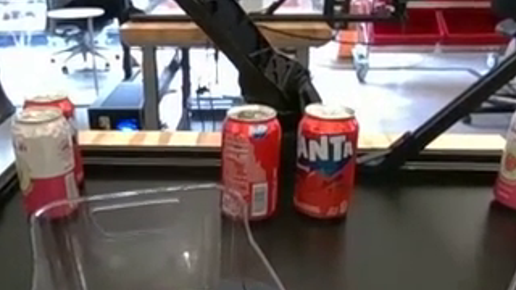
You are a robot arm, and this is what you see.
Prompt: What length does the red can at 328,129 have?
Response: 12.6 cm

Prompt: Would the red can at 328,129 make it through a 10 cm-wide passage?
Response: yes

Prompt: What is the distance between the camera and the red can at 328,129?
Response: 56.0 cm

